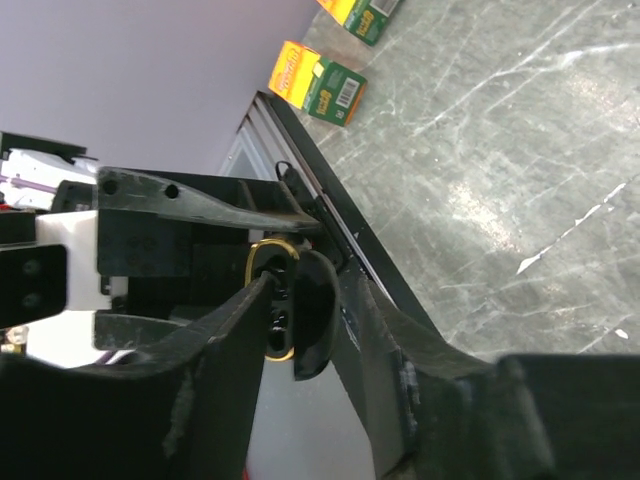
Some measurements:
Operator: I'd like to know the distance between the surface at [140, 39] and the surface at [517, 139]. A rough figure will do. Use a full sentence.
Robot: distance from the surface at [140, 39] to the surface at [517, 139] is roughly 54 centimeters
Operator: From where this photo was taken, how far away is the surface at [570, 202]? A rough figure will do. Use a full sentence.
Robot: The distance from the camera to the surface at [570, 202] comes out to 33 centimeters.
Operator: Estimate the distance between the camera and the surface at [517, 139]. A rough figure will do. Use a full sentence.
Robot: The camera is separated from the surface at [517, 139] by 37 centimeters.
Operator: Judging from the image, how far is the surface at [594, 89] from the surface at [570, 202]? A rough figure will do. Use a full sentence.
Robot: The segment joining the surface at [594, 89] and the surface at [570, 202] has a length of 10 centimeters.
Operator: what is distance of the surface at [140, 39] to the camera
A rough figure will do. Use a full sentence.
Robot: Relative to the camera, the surface at [140, 39] sits at a depth of 58 centimeters.
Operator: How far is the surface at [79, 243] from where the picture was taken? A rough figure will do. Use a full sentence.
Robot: From the lens, the surface at [79, 243] is about 22 centimeters away.
